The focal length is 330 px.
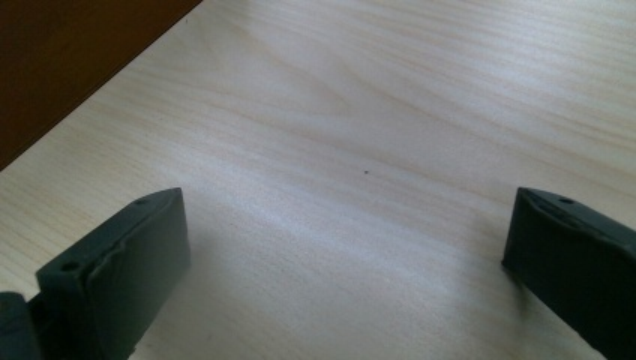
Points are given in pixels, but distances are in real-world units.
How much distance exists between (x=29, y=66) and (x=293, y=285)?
4.33 inches

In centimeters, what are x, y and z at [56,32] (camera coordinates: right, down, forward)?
(-8.7, -4.9, 10.7)

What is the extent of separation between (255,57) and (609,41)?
151 mm

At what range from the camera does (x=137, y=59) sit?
135 millimetres

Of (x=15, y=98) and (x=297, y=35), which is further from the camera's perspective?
(x=297, y=35)

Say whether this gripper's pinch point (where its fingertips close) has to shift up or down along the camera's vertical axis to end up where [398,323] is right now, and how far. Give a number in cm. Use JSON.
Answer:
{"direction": "down", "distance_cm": 3.3}

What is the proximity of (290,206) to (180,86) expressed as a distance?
68 millimetres

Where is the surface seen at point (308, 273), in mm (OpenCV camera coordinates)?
(-3, 28, 96)

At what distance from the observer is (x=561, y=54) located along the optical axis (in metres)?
0.136

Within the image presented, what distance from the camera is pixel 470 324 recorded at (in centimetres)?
8.9

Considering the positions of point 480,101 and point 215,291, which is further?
point 480,101

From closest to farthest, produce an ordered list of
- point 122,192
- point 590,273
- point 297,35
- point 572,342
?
point 590,273, point 572,342, point 122,192, point 297,35

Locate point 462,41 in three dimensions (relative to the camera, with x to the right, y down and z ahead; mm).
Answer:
(62, -60, 139)

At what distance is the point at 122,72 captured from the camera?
0.432 ft

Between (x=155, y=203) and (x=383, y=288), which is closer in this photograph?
(x=155, y=203)

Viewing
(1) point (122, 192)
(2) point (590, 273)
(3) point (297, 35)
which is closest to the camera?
(2) point (590, 273)

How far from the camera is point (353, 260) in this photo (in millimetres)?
98

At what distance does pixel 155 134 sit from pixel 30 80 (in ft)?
0.134

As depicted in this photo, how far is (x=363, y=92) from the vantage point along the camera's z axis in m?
0.127

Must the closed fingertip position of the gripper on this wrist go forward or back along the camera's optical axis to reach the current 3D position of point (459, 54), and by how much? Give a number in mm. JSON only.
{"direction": "forward", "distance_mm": 23}

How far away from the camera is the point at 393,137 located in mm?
117

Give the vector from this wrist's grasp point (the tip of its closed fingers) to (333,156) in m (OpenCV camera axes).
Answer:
(-0.003, -0.015, 0.001)

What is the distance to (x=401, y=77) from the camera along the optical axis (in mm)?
130

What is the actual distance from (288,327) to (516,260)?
0.210 feet

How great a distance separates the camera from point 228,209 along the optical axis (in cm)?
10.5

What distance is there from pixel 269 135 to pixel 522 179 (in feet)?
0.290

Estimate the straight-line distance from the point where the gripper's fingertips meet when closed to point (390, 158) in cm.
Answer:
2.2
